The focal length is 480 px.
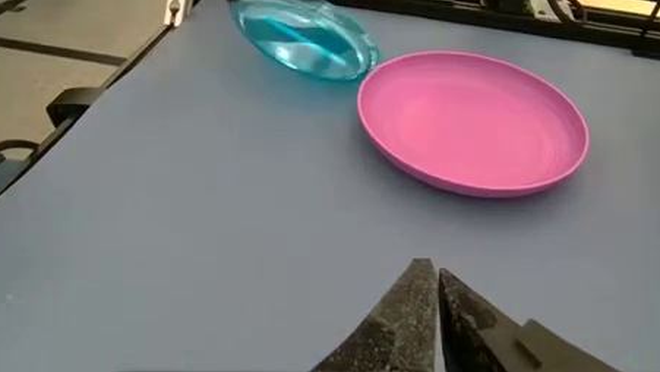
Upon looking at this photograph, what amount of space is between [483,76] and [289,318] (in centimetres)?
30.9

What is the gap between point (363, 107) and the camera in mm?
399

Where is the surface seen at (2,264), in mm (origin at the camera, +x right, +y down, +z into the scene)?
(-187, 45, 293)

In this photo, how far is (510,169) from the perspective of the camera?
36.3 centimetres

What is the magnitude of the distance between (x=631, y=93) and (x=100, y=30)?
7.955ft

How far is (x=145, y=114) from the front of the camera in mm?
405

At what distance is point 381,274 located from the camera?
0.293 metres

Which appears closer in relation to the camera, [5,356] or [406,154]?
[5,356]

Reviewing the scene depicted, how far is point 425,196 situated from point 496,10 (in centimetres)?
33.4

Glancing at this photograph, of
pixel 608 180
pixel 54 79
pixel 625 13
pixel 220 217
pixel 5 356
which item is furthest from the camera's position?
pixel 54 79

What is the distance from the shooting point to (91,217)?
1.052 feet

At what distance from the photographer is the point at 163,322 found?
10.50 inches

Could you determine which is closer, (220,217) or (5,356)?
(5,356)

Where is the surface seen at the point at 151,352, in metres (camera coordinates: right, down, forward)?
(-0.091, 0.086, 0.255)

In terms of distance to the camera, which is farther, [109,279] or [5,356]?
[109,279]

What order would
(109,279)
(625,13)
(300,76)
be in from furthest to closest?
(625,13) → (300,76) → (109,279)

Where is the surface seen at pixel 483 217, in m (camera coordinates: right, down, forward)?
(0.110, 0.023, 0.331)

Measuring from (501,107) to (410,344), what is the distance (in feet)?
1.311

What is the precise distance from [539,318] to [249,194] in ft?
0.680

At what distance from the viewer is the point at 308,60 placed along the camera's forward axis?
43.6 cm

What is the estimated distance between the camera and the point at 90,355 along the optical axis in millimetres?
253

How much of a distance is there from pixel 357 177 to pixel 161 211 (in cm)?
13.7

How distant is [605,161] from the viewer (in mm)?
382
